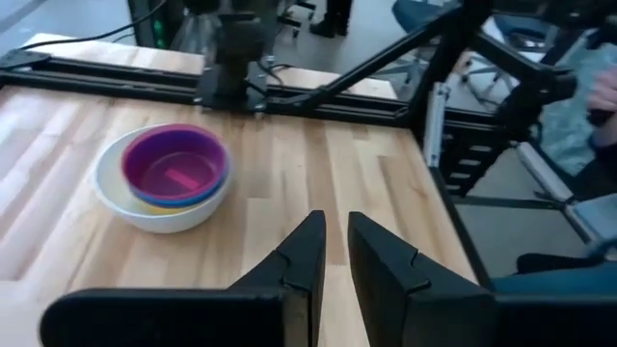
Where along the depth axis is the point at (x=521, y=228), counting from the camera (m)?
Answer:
Around 1.77 m.
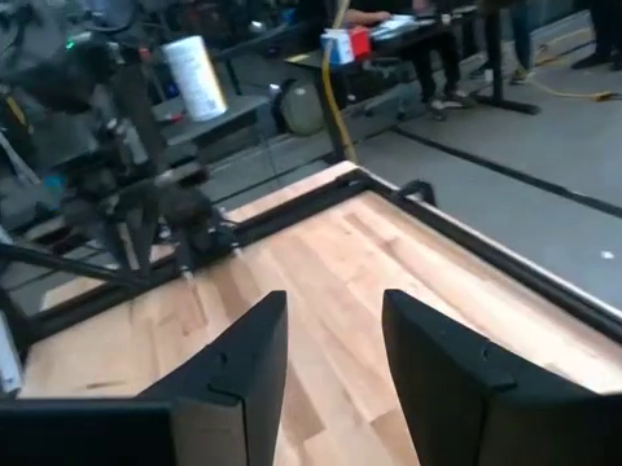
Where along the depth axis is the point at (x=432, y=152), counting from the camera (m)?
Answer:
Around 3.08 m.
